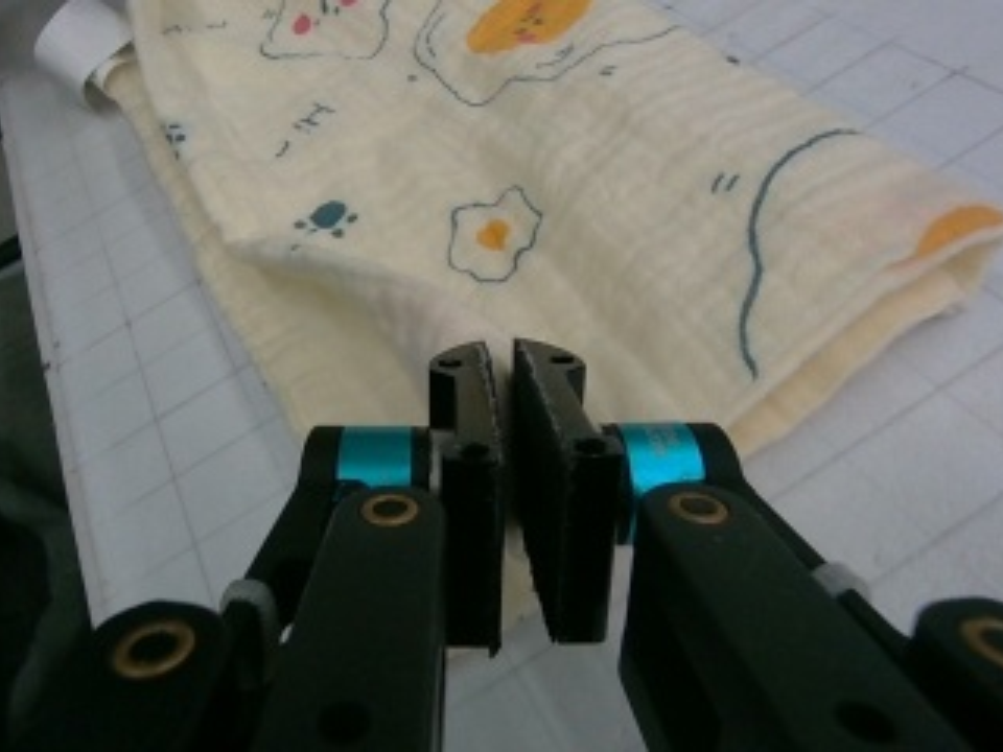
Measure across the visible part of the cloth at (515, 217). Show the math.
Actual size ≈ 20.8 cm
Endpoints: (174, 201), (997, 242)
Apparent size = sqrt((997 - 174)^2 + (242 - 201)^2) = 824 px
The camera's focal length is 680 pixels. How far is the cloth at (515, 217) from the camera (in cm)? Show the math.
Depth = focal length * actual size / apparent size = 680 * 20.8 / 824 = 17.2 cm
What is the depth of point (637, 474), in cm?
7.8
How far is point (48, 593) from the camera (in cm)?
26.5
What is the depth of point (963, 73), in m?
0.163
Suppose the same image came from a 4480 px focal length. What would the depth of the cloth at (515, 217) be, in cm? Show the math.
Depth = focal length * actual size / apparent size = 4480 * 20.8 / 824 = 113.1 cm
